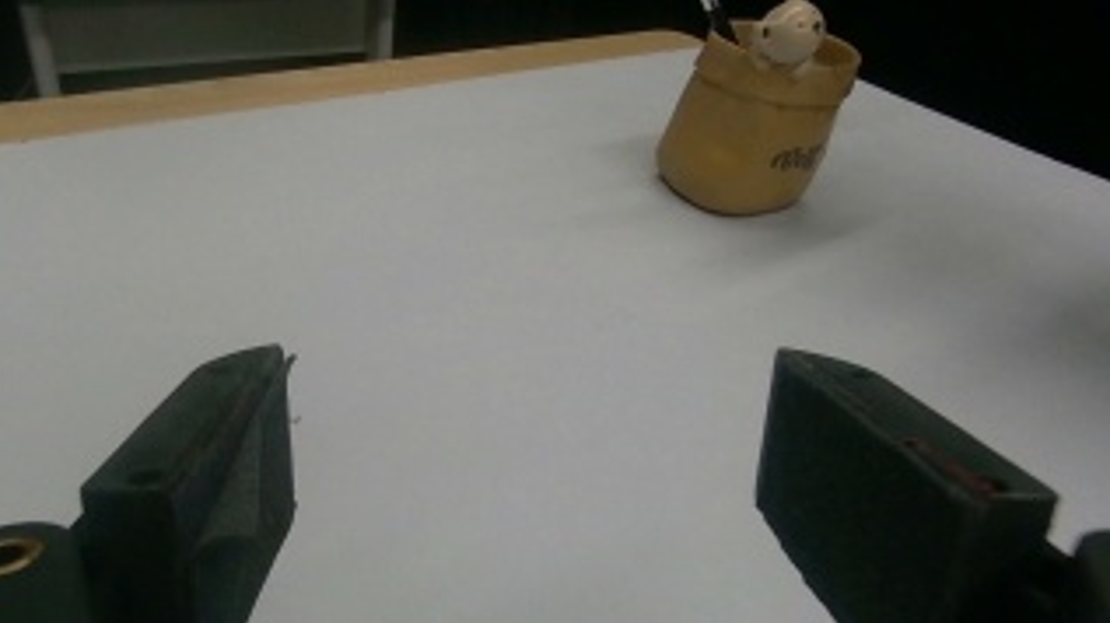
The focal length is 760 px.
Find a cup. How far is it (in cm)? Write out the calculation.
Position in the image: (740, 148)
Edge pixels: (688, 86), (826, 148)
Apparent size = √((826 − 688)² + (148 − 86)²) = 151 px
Real size ≈ 7.7 cm
Distance = focal length × real size ÷ apparent size = 760 × 7.7 ÷ 151 = 38.8 cm
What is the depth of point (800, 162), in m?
0.380
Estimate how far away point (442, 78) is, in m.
0.553
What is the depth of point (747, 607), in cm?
21.4
